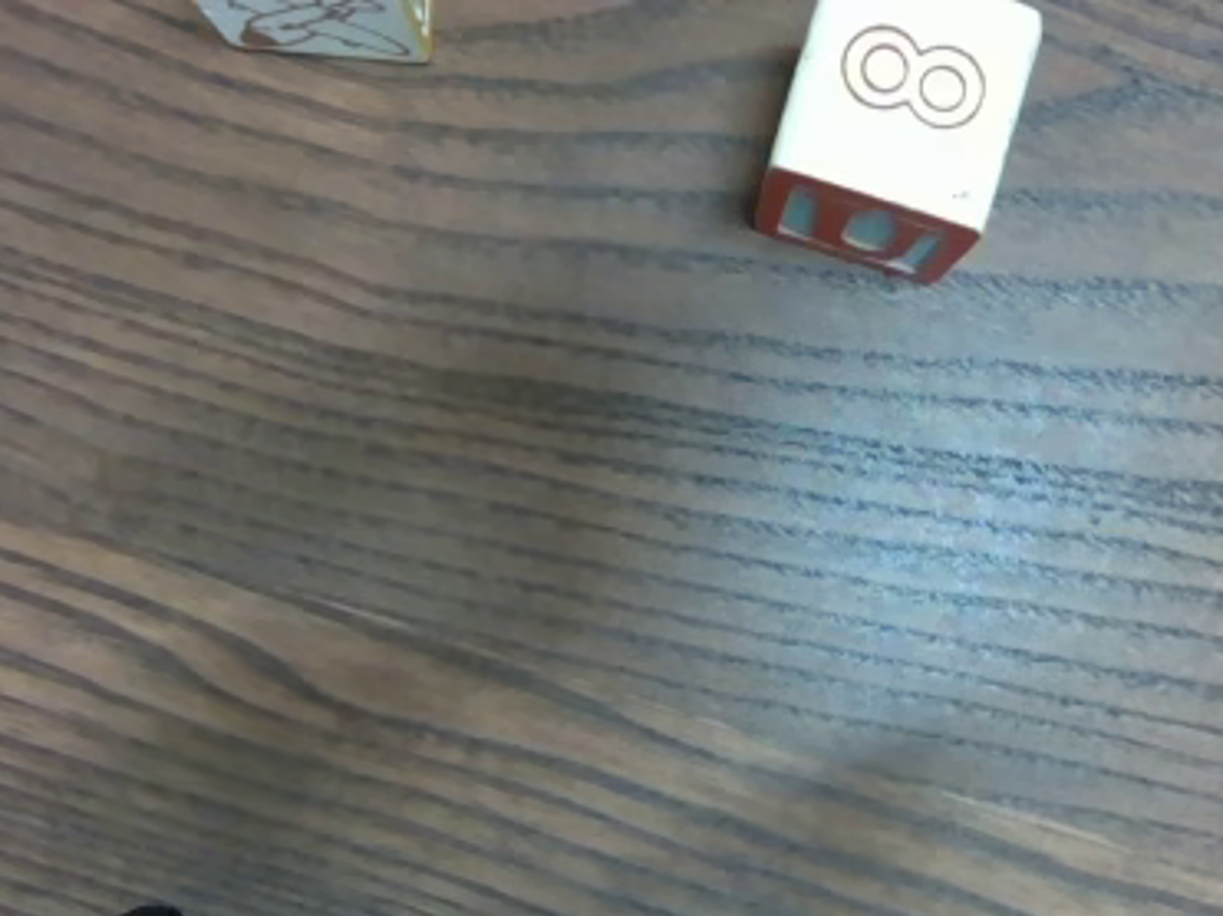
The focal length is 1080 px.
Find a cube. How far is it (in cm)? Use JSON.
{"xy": [911, 77], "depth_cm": 13.9}
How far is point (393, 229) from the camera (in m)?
0.167
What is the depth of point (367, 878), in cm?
17.0
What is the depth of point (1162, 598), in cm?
17.5
